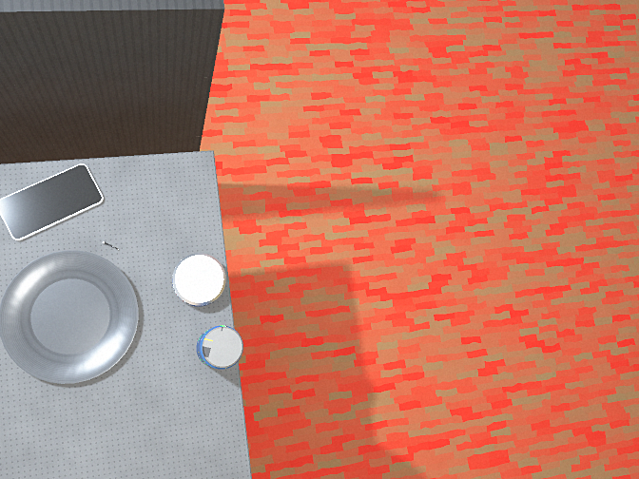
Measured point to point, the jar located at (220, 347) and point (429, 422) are 1.150 meters apart.
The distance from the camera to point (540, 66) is 2.193 meters.
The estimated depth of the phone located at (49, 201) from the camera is 1.002 meters.
